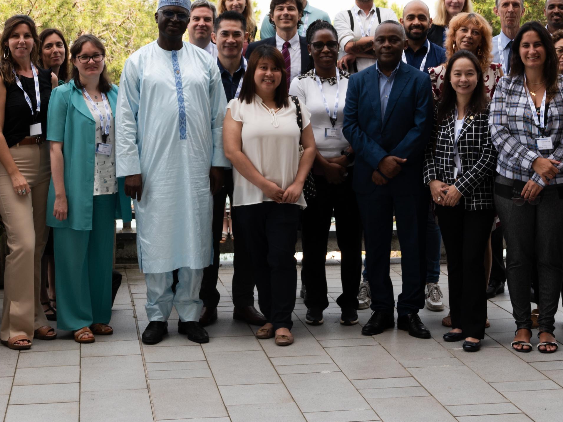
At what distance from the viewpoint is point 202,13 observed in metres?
7.19

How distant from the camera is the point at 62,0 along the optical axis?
25.2 metres

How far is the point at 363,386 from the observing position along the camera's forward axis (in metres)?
5.66

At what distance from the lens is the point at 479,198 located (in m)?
6.42

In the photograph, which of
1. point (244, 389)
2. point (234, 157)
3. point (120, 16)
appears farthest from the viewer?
point (120, 16)

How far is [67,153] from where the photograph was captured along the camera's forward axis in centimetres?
657

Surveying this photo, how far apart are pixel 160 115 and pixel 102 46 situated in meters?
0.54

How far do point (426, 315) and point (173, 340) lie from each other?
1.76 metres

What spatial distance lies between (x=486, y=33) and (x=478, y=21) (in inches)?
3.8

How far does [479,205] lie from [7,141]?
280cm

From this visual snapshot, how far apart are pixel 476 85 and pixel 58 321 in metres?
2.91

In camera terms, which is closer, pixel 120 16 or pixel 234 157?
pixel 234 157

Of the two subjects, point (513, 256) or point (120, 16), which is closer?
point (513, 256)

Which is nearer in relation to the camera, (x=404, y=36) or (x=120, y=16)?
(x=404, y=36)

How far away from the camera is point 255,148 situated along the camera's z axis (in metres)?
6.62

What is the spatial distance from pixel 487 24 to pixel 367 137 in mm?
1090

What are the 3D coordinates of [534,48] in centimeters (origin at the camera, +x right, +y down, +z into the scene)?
(143, -92, 619)

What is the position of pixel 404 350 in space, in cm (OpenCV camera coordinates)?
(71, 80, 645)

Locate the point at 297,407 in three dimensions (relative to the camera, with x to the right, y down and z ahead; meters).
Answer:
(0.08, 0.93, 5.31)

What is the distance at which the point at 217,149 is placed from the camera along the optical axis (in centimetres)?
684

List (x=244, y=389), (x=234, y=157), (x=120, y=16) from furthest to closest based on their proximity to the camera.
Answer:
(x=120, y=16) → (x=234, y=157) → (x=244, y=389)

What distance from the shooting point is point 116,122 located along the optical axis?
6.63 metres

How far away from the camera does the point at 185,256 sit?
6685 millimetres
